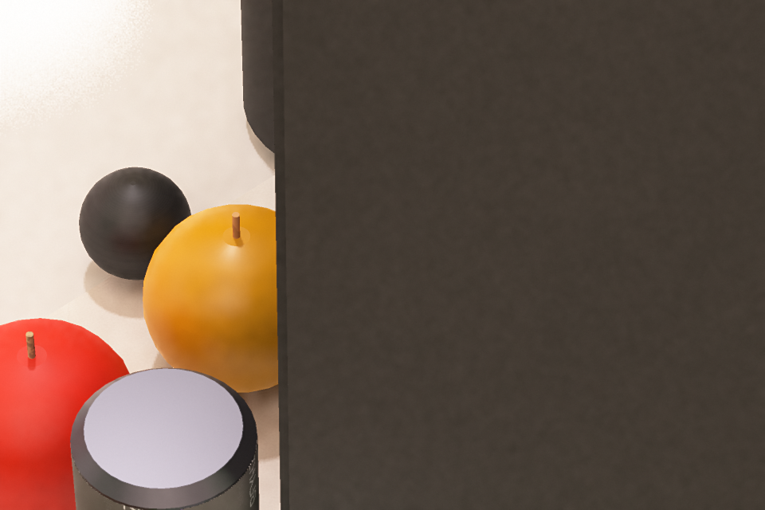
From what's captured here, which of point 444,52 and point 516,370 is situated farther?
point 516,370

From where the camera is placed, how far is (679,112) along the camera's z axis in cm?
72.8

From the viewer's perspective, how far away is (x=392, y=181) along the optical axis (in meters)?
0.77

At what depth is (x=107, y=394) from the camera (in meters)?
0.89

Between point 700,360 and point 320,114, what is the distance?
0.383ft

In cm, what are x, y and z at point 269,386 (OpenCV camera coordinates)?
(-3.8, 4.5, 105.1)

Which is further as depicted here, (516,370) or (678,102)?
(516,370)

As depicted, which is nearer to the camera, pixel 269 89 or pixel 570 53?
pixel 570 53

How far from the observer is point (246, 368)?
40.70 inches

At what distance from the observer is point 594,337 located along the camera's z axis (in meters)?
0.79

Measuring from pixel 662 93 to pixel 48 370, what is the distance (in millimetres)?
324

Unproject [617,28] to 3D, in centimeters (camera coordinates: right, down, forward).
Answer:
(5.4, -5.2, 71.5)

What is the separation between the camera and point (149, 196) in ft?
3.54

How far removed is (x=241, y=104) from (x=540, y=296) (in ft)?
1.32

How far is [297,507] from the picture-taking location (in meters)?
0.87

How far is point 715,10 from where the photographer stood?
704 mm

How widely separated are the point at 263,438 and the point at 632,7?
375 mm

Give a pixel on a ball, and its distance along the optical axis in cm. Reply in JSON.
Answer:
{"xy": [130, 219], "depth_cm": 107.5}
